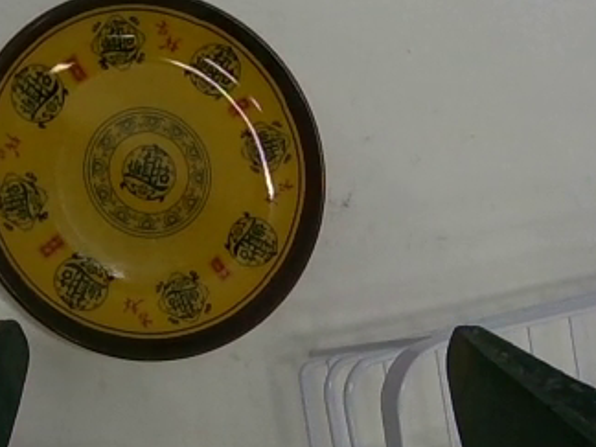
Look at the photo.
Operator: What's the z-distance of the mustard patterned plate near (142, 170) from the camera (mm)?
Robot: 298 mm
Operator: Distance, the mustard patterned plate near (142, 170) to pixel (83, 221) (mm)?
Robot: 33 mm
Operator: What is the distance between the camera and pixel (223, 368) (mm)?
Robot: 311 mm
